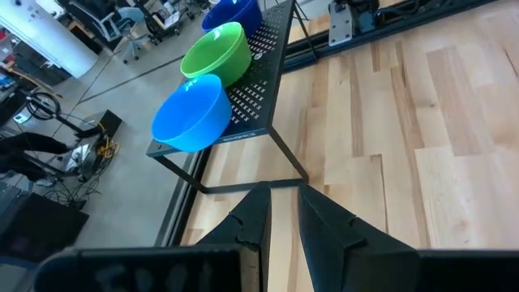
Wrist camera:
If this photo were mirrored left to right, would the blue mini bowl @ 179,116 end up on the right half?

yes

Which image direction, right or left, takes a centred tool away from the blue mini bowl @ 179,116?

right

